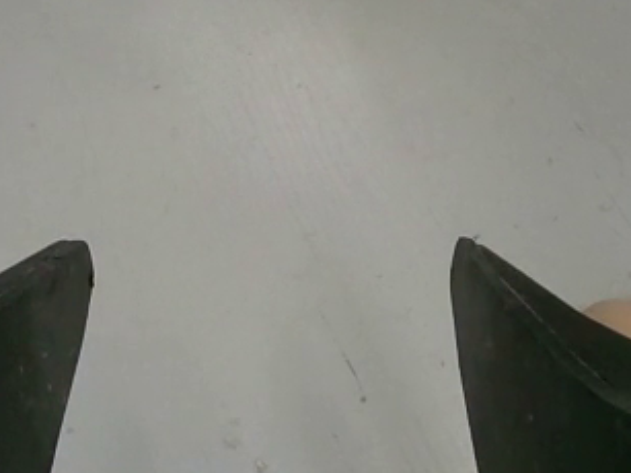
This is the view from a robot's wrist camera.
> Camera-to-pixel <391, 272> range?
13.7 in
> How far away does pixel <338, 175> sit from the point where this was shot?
14.5 in
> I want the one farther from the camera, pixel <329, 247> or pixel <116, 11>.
Pixel <116, 11>
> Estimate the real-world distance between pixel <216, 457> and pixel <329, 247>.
3.9 in
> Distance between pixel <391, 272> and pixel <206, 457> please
4.2 in
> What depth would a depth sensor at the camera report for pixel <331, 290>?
13.6 in
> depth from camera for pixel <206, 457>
12.8 in
